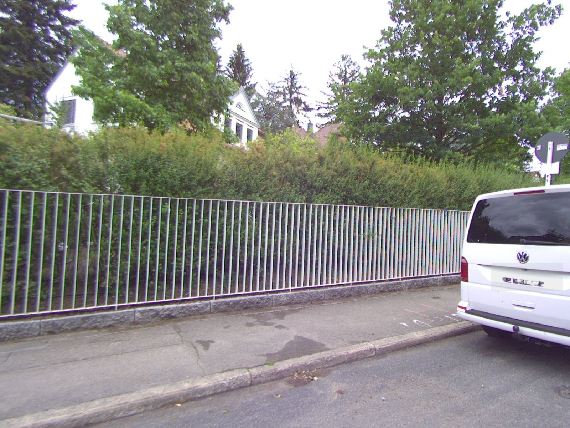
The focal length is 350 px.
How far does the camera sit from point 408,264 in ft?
24.2

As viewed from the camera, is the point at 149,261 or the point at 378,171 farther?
the point at 378,171

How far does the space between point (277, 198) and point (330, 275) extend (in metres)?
1.71

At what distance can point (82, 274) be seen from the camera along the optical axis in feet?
17.8

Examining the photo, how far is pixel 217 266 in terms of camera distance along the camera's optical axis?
19.9 feet

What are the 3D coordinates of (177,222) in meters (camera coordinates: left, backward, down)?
(1.59, -5.28, 0.11)

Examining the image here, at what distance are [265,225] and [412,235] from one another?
3.42 m

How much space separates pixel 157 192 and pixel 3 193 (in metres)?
1.80

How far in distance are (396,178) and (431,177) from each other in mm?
1084

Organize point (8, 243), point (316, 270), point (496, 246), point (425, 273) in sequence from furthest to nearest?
point (425, 273) → point (316, 270) → point (8, 243) → point (496, 246)

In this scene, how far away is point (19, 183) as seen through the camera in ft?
14.6

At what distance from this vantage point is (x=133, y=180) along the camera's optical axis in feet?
17.1

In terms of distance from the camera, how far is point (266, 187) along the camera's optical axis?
6080 mm

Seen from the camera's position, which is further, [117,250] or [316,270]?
[316,270]

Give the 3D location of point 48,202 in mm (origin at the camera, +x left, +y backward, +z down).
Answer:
(3142, -4857, -148)

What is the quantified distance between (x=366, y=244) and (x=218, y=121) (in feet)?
12.2

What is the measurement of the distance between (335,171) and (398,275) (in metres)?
2.48

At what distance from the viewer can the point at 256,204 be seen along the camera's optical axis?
6079mm

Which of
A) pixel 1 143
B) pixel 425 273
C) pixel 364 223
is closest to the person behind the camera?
pixel 1 143

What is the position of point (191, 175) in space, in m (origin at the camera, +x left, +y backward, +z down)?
(1.40, -5.36, -0.56)

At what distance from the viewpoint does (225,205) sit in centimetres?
586

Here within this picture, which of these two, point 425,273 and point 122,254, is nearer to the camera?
point 122,254

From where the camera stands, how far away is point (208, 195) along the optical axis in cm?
555
